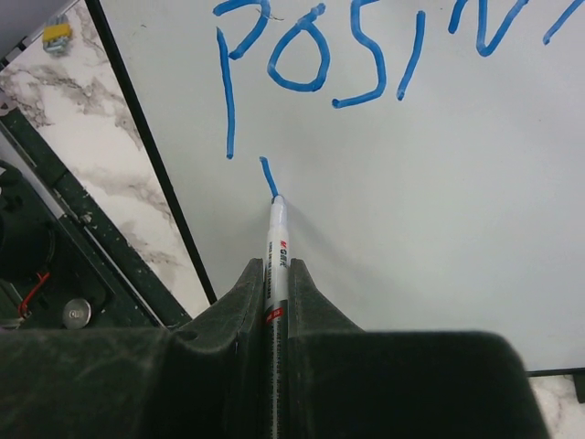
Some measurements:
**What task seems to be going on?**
writing with a marker

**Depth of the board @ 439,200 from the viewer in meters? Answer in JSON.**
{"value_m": 0.192}

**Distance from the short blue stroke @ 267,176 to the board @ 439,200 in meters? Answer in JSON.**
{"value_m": 0.093}

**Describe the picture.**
A black gripper holds a white marker against a white board with blue handwriting on it, with a marbled surface and dark equipment to the left.

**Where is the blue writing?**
on the white board

